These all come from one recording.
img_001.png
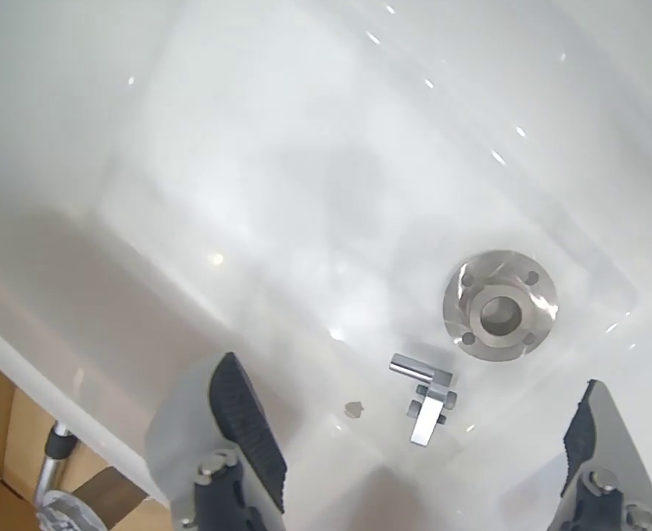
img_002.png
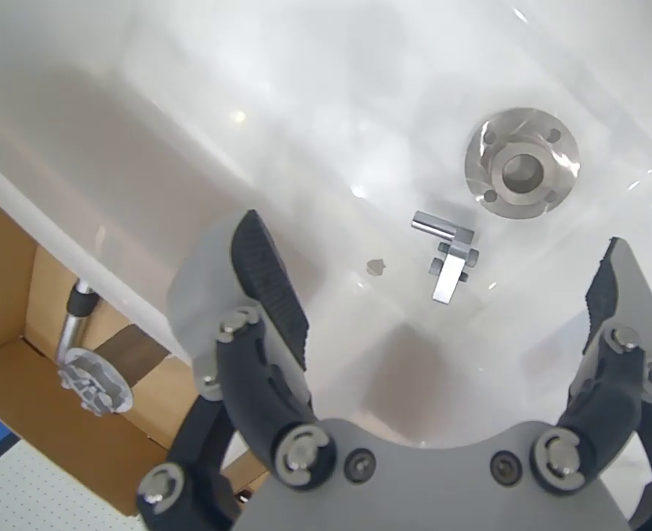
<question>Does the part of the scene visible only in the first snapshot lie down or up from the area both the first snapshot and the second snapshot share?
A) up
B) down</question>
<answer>A)</answer>
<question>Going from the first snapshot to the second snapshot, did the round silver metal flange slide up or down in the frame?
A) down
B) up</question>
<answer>B)</answer>
